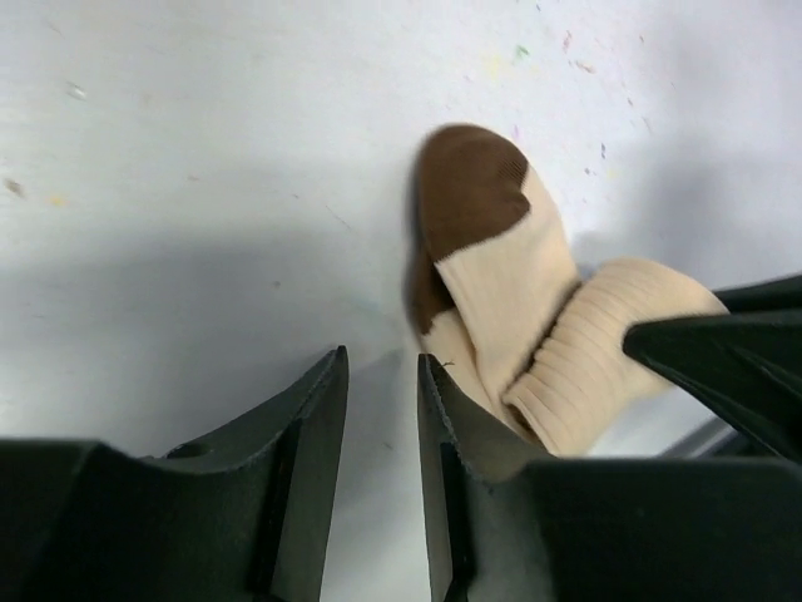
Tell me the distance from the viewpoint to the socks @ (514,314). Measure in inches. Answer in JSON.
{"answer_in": 7.1}
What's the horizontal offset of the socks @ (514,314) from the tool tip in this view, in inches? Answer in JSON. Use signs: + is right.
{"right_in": 1.9}
